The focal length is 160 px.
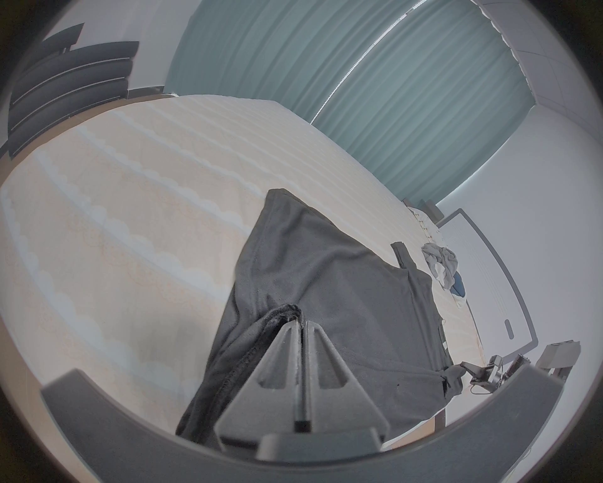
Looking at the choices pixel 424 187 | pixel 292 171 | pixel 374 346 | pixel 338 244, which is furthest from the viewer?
pixel 424 187

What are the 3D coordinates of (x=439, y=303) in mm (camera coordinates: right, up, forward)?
(507, -226, 465)

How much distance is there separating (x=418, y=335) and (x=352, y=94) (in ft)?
5.342

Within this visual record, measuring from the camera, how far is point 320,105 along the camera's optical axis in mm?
1141

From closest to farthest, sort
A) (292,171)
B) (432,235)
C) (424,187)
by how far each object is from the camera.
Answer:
(292,171) < (432,235) < (424,187)

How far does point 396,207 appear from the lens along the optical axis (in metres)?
0.947

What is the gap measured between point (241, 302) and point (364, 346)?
0.145m

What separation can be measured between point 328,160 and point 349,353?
62.0 cm

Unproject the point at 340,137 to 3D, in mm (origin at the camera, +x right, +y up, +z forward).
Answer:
(359, 941, 1306)

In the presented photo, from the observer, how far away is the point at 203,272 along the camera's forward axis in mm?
126

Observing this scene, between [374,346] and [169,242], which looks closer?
[169,242]

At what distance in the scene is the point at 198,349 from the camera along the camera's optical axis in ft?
0.299

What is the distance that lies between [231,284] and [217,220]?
0.240ft

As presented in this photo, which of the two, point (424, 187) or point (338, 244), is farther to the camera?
point (424, 187)

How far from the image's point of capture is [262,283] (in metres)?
0.149

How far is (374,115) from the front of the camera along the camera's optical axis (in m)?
1.127

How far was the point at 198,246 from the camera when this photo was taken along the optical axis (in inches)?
5.34

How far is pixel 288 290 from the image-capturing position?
154 millimetres

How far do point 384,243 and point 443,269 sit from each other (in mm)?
542

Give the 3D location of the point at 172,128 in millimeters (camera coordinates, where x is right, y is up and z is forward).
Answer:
(-222, 194, 198)

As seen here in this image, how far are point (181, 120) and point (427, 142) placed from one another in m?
1.909

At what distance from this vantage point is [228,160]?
23.8 cm
